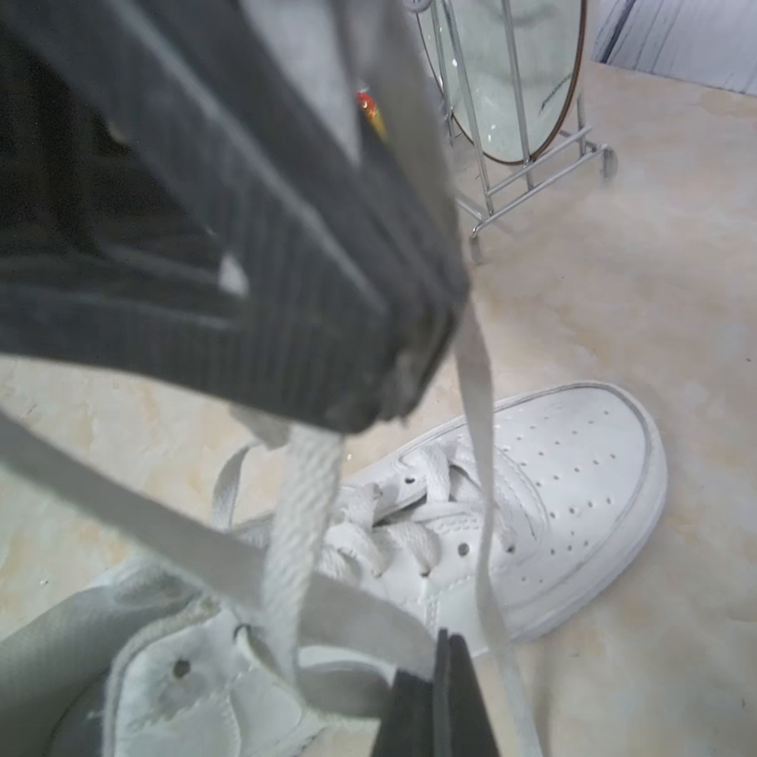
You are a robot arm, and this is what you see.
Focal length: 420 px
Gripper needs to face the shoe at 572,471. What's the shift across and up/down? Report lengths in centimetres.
Right 4.8 centimeters, up 0.1 centimeters
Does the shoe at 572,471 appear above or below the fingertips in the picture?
Above
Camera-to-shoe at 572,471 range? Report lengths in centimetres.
15.0 centimeters
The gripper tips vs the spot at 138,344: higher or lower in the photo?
Lower
